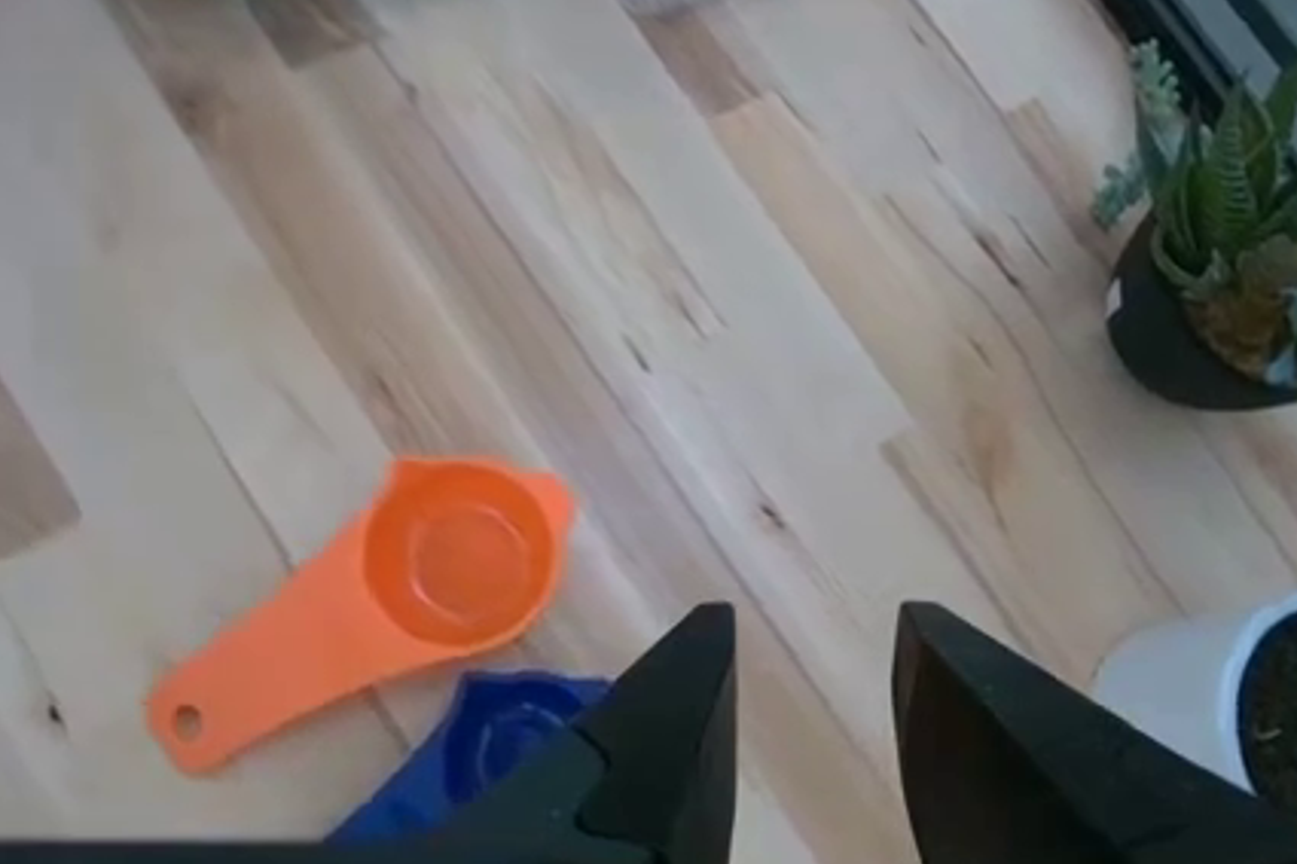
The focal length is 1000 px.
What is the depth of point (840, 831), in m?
0.34
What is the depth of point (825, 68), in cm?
42.5
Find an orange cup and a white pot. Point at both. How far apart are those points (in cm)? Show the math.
Orange cup: at (425, 584), depth: about 30.6 cm
White pot: at (1173, 673), depth: about 34.2 cm
Gap across the image: about 24.9 cm
Depth gap = 34.2 - 30.6 = 3.6 cm
Straight-line distance = sqrt(gap across the image^2 + depth gap^2) = sqrt(24.9^2 + 3.6^2) = 25.2 cm
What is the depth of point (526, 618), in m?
0.30
